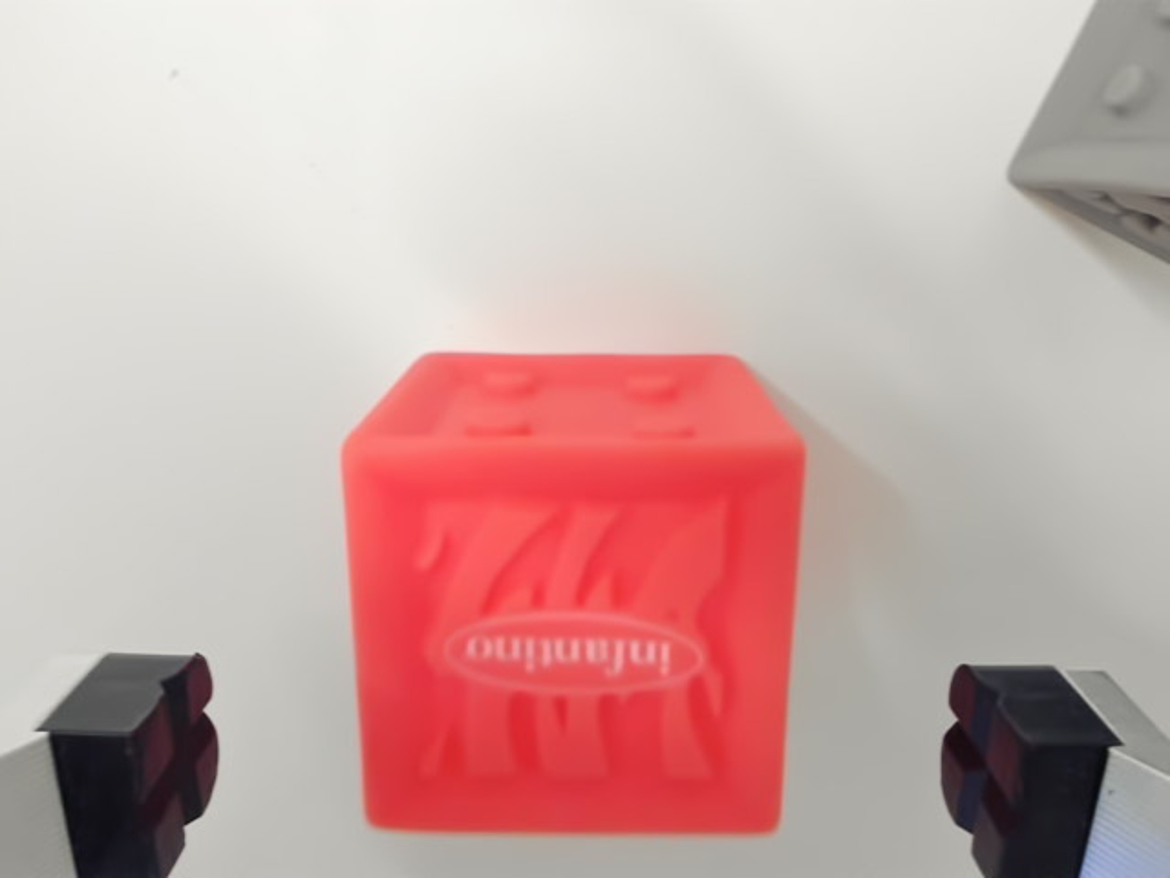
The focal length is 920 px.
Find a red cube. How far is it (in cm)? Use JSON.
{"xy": [574, 525], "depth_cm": 11.0}
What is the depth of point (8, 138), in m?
0.147
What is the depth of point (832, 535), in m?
0.166
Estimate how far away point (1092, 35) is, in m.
0.141
